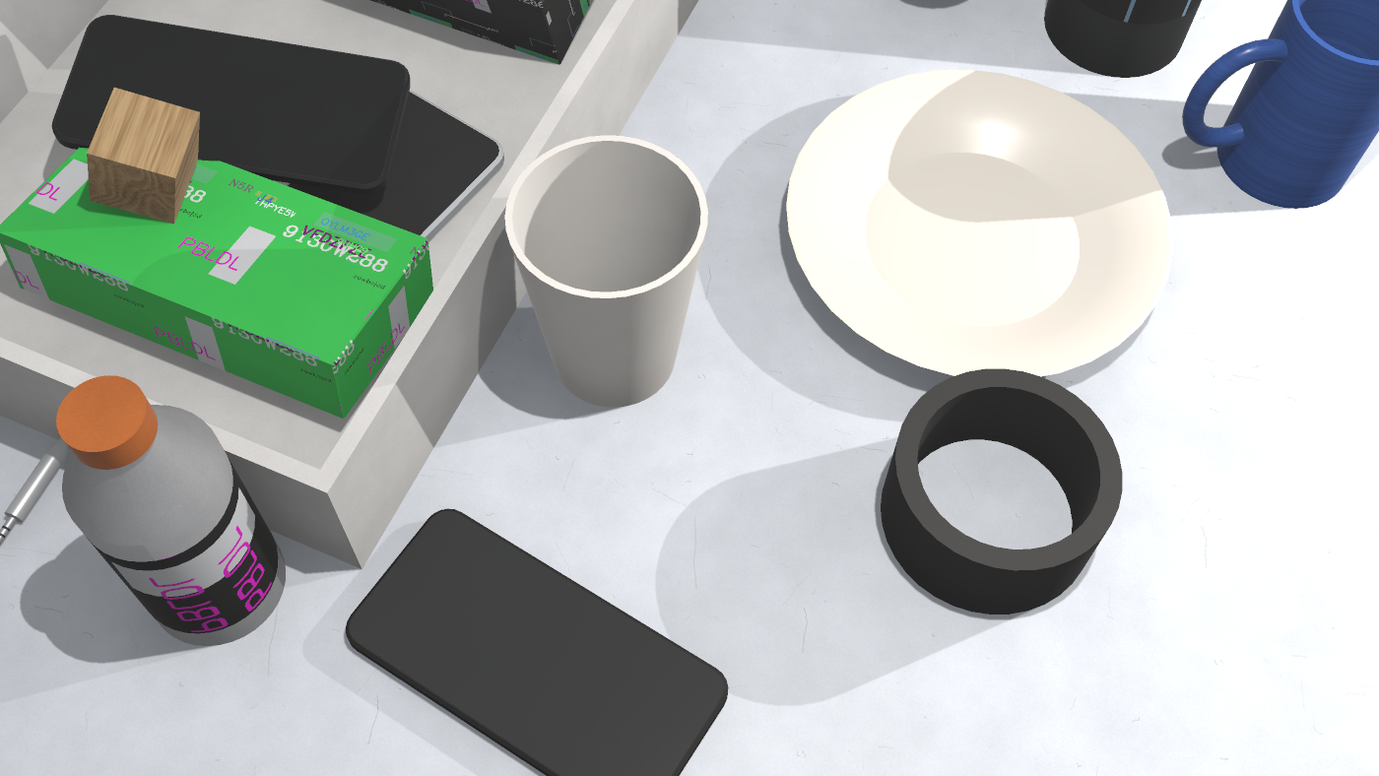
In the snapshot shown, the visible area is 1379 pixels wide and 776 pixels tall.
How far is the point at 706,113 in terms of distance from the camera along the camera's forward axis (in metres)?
0.757

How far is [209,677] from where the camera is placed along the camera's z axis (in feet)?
1.968

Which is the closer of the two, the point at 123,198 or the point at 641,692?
the point at 641,692

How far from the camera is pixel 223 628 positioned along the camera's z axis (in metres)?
0.594

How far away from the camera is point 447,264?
70.3cm

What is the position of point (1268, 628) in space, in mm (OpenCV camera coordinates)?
(248, 103, 618)

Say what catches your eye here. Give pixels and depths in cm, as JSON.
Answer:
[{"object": "box", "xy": [230, 277], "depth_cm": 63.7}]

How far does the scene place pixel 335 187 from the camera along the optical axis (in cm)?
68.6

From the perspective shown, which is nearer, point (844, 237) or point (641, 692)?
point (641, 692)

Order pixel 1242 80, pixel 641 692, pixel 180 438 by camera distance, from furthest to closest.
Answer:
pixel 1242 80
pixel 641 692
pixel 180 438

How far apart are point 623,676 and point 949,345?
0.217 metres

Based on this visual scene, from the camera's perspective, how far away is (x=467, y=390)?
0.670 meters

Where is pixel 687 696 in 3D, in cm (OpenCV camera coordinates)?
(-0.1, 12.6, 59.0)

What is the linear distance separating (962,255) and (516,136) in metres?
0.235

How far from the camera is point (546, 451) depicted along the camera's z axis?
65.5 centimetres

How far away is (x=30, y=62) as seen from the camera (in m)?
0.747

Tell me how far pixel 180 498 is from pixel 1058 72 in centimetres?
50.5

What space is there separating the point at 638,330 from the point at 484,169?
0.171 meters
